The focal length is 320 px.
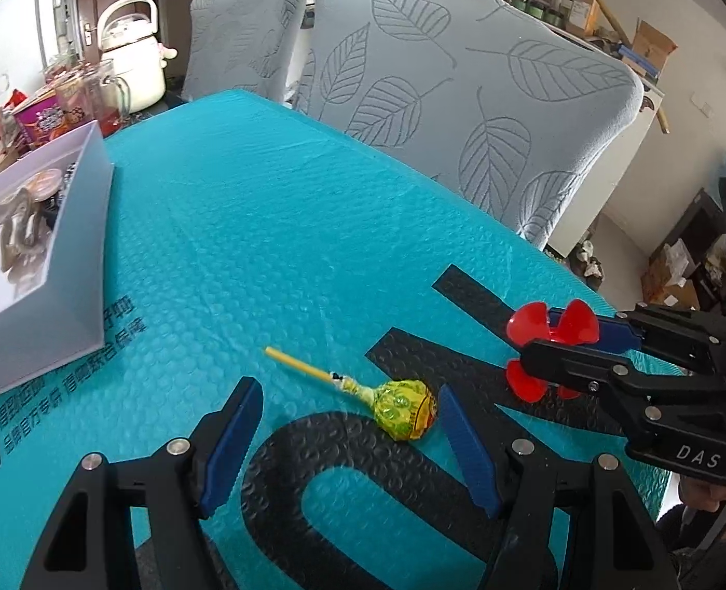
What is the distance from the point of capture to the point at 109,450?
0.102 meters

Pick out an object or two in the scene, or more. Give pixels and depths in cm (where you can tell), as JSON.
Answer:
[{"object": "open white box", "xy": [79, 254], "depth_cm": 12.8}, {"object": "lollipop", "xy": [403, 409], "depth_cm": 12.0}, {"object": "white kettle", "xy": [133, 59]}, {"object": "teal bubble mat", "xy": [271, 238], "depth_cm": 19.2}]

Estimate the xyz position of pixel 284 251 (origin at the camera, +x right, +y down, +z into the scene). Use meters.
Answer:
(-0.047, -0.026, 0.187)

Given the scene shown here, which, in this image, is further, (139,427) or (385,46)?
(385,46)

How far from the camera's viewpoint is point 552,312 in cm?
15.1

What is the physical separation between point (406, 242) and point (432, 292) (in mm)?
40

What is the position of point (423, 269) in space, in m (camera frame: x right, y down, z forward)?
(0.037, -0.016, 0.193)

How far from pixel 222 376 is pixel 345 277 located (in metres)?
0.087

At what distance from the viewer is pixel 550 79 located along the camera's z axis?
0.816ft

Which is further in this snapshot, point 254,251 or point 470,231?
point 470,231

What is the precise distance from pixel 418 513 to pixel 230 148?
301 millimetres

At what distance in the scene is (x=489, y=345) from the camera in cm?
16.7

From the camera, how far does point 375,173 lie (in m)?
0.241

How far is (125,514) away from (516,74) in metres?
0.454

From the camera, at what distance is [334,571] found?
0.307ft

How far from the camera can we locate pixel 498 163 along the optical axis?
0.318m

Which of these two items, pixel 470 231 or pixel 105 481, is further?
pixel 470 231

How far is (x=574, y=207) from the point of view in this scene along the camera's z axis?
3.762 ft
